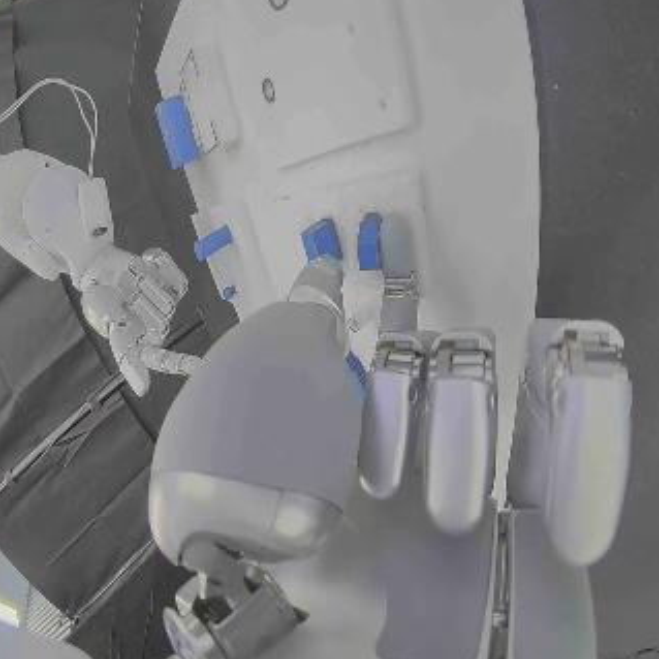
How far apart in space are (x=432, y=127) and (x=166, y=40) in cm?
33.3

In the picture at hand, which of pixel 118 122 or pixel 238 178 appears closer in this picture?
pixel 238 178

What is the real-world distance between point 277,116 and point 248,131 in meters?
0.06

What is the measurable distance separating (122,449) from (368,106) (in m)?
1.27

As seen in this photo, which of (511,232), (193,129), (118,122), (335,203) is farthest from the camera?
(118,122)

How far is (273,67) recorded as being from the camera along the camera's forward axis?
132mm

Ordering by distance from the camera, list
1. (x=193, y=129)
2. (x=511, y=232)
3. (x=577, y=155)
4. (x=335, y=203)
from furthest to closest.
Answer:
(x=193, y=129) → (x=335, y=203) → (x=511, y=232) → (x=577, y=155)

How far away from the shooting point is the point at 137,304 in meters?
0.27

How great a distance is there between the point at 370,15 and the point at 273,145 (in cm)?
9.7

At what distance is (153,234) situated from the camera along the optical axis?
2.944ft

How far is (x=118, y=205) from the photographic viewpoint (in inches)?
31.25

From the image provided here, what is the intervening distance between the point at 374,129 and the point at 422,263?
0.06 metres

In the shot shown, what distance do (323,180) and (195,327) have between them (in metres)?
0.69

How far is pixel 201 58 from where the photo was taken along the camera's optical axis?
0.16 meters

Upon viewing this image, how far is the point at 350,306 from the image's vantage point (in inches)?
7.92

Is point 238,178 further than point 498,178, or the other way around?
point 238,178

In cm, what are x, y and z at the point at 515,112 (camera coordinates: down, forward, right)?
(-6.2, 7.4, 6.7)

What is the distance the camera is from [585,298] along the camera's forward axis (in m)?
0.09

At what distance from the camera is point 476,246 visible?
0.11 m

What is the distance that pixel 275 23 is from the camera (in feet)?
0.38

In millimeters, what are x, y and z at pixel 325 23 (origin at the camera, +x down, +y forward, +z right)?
(-112, 97, -4)

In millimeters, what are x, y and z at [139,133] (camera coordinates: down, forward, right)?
(-346, 489, -440)
